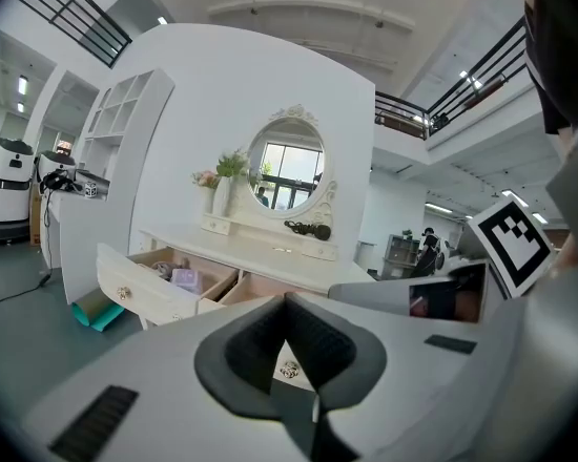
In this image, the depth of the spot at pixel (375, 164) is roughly 122.9 in.
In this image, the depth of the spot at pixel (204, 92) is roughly 33.5 in.
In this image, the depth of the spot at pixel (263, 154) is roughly 34.5 in.
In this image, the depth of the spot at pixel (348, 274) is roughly 22.6 in.
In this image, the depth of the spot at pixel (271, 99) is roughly 32.1 in.
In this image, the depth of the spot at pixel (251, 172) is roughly 34.9 in.
